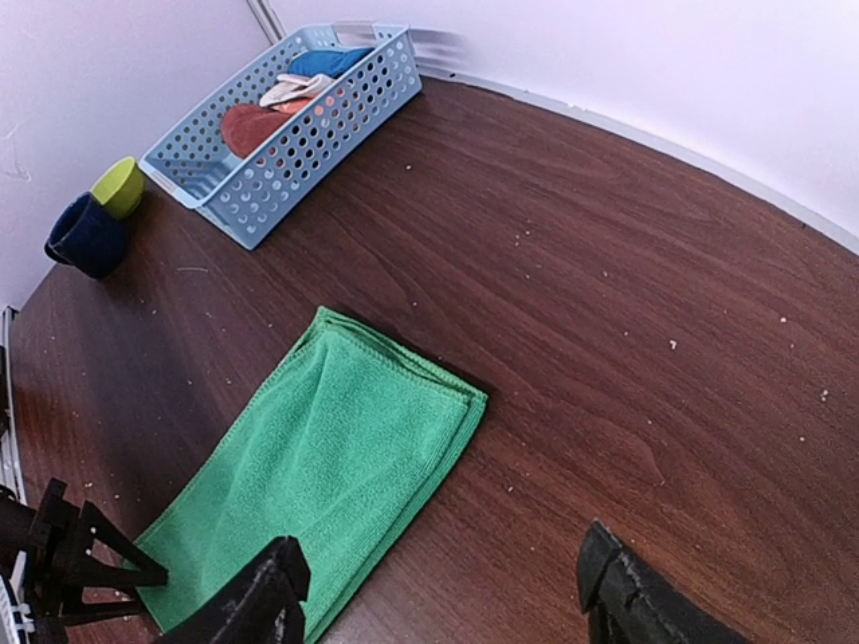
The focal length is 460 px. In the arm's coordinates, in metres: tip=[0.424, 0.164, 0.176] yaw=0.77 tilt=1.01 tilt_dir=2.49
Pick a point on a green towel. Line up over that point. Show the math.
Green towel: at (337, 463)
Spot straight below the gripper: (512, 572)
Error right in the image ≈ -0.104 m
Error up in the image ≈ 0.069 m
Image right, in the arm's axes = (cos(yaw), sin(yaw)) = (cos(0.77), sin(0.77)) = (0.718, 0.696)
Image up, in the arm's axes = (-sin(yaw), cos(yaw)) = (-0.696, 0.718)
Move = error right · image right + error up · image up = -0.104 · (0.718, 0.696) + 0.069 · (-0.696, 0.718) = (-0.123, -0.023) m
Goal = tip + move = (0.424, 0.164) + (-0.123, -0.023) = (0.301, 0.141) m
Distance to move = √((-0.123)² + (-0.023)²) = 0.125 m
Lined up to begin with (within 0.02 m)? 0.125 ≥ 0.02, so no
